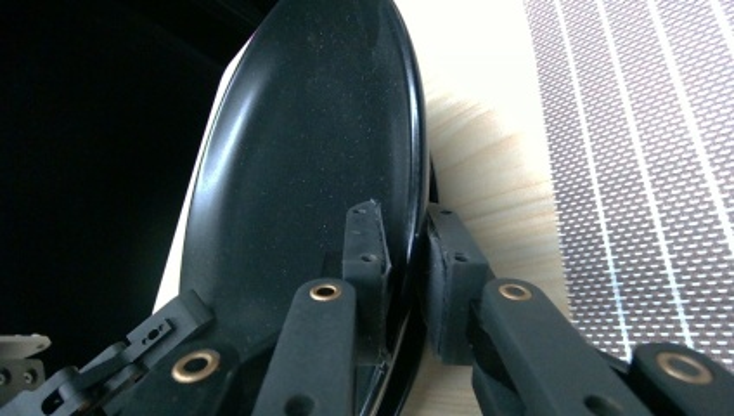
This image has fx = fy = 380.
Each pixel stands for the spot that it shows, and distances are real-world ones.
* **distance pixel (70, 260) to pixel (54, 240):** 0.070 m
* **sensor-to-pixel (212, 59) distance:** 1.516 m
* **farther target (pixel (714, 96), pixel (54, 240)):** pixel (54, 240)
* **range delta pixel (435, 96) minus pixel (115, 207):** -0.973 m
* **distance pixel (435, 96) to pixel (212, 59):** 1.581 m
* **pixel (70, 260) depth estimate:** 1.060 m
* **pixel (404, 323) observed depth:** 0.087 m
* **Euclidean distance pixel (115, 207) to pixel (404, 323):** 1.330 m
